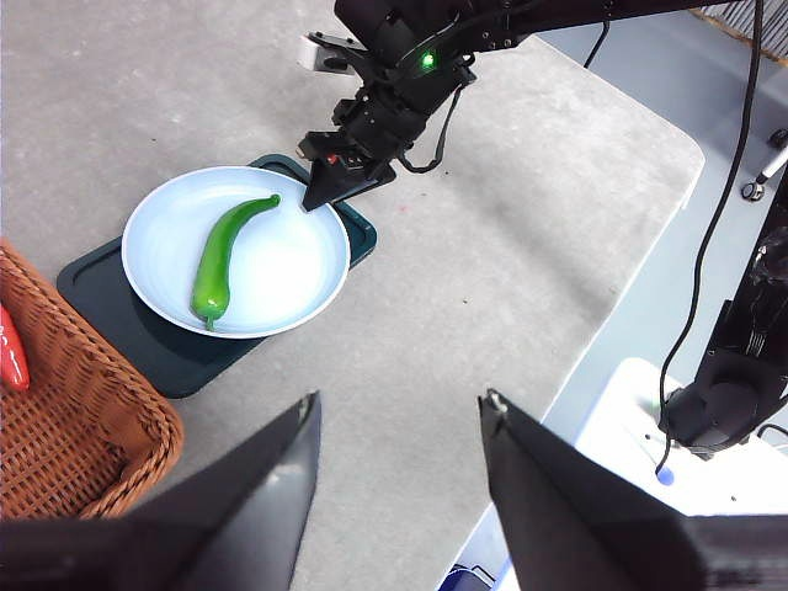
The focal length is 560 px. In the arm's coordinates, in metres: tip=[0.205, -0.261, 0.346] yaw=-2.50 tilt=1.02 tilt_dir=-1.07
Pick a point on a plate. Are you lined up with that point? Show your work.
Plate: at (291, 265)
Where the gripper would land if lowered vertically: below the picture
Gap right in the picture ≈ -0.044 m
Gap up in the picture ≈ 0.297 m
Picture right, in the arm's axes = (cos(yaw), sin(yaw)) = (cos(-2.50), sin(-2.50)) = (-0.801, -0.598)
Picture up, in the arm's axes = (-sin(yaw), cos(yaw)) = (0.598, -0.801)
Move = gap right · picture right + gap up · picture up = -0.044 · (-0.801, -0.598) + 0.297 · (0.598, -0.801) = (0.213, -0.212) m
New position = tip + move = (0.205, -0.261) + (0.213, -0.212) = (0.418, -0.473) m
Length of the move = √(0.213² + (-0.212)²) = 0.301 m
Lined up (within 0.02 m)? 0.301 ≥ 0.02, so no
